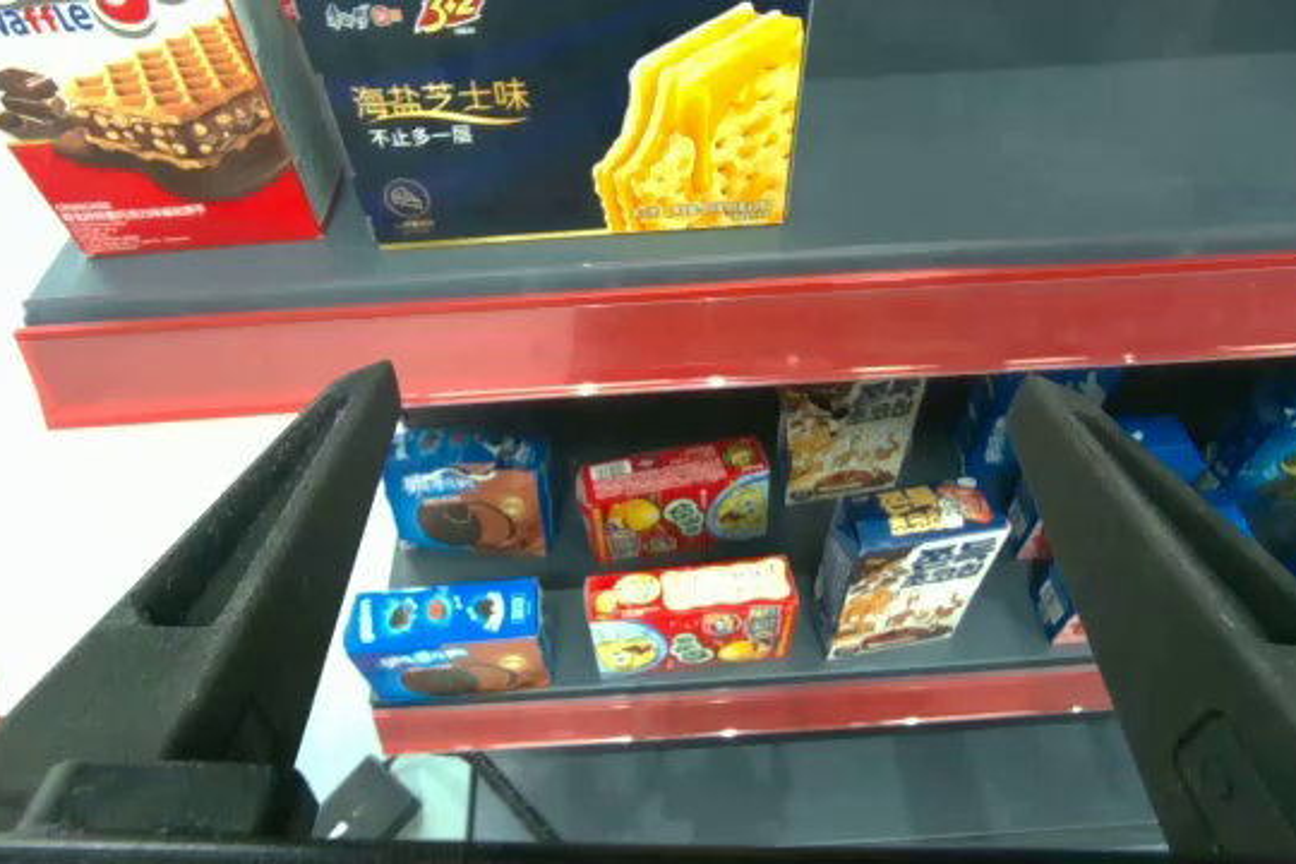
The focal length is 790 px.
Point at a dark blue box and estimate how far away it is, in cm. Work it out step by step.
Location: (570, 121)
Edges: (339, 122), (795, 122)
Span in the image = 795 - 339 = 456 px
True span ≈ 15.6 cm
Depth = focal length * true span / span in the image = 790 * 15.6 / 456 = 27.0 cm
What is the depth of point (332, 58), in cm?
24.8
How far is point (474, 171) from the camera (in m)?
0.280
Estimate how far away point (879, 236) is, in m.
0.301
